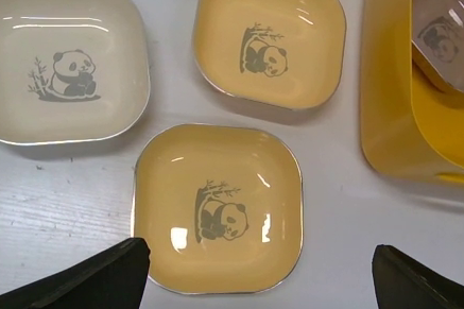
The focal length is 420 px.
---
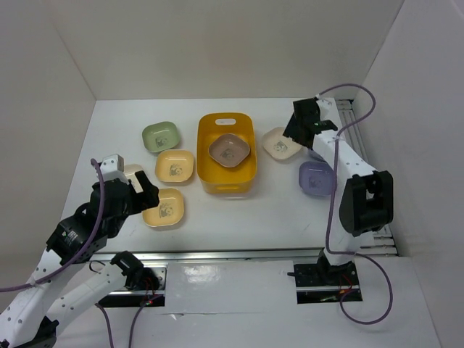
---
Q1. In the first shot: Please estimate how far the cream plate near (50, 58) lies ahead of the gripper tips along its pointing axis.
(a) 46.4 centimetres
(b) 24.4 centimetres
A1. b

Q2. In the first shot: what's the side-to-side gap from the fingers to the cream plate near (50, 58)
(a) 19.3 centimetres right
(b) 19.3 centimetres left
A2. b

